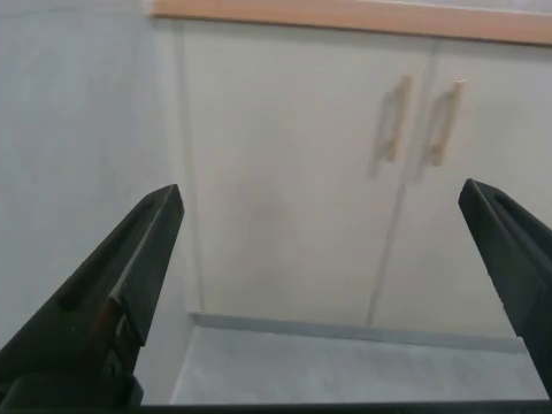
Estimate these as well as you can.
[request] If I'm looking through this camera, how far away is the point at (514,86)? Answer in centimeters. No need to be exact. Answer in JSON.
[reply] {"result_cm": 58}
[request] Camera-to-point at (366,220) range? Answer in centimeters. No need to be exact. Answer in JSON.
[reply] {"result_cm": 74}
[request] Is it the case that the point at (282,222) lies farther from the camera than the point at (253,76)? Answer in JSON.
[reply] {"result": true}
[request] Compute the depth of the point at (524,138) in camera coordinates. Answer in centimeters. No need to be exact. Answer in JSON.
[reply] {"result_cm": 63}
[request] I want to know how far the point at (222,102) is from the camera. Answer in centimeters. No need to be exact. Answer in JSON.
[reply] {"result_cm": 64}
